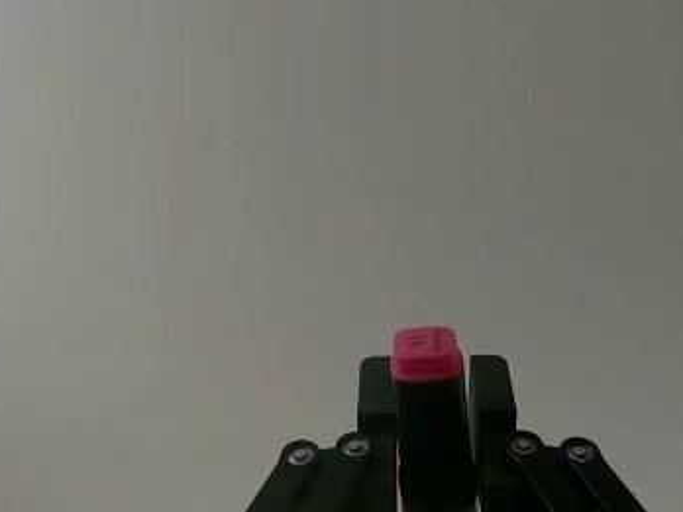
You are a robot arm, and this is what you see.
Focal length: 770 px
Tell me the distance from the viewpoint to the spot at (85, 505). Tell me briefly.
That's 718 mm.
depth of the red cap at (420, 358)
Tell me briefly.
148 mm, roughly.
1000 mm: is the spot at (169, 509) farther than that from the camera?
no
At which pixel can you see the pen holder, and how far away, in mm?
I can't spot any pen holder.
